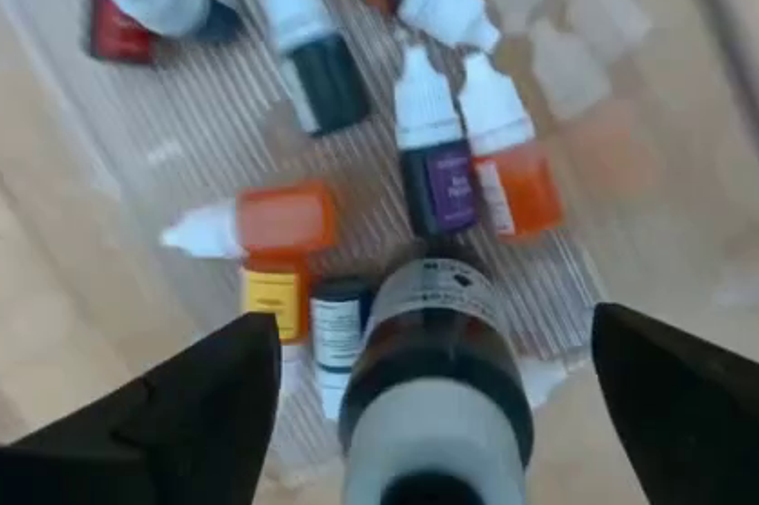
| fingertip offset to the food coloring bottles @ (399, 113) | left: 1 cm, up: 3 cm, forward: 6 cm |
